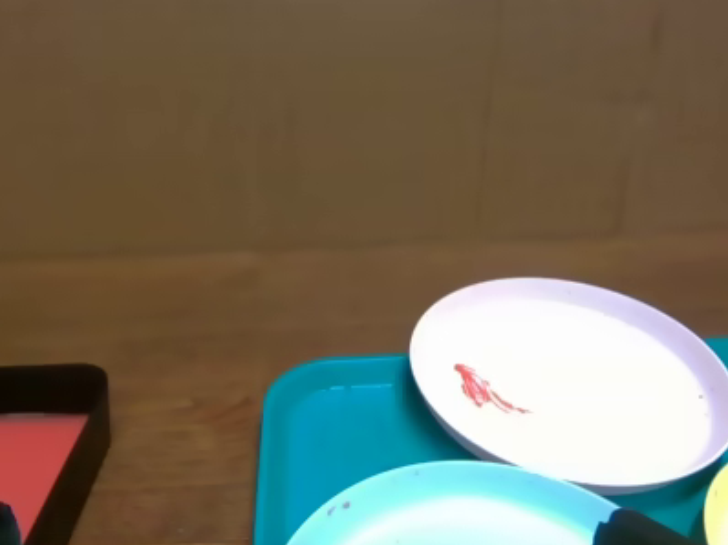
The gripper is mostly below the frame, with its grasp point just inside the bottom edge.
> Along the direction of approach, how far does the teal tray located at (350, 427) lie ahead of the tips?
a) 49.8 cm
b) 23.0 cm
b
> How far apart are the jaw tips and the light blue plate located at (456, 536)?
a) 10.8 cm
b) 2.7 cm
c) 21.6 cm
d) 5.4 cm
c
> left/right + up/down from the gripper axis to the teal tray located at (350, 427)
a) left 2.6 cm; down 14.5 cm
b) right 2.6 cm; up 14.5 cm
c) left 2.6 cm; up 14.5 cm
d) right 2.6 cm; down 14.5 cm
d
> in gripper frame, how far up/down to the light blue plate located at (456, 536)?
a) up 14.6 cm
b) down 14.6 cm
b
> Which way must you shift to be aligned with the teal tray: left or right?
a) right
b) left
a
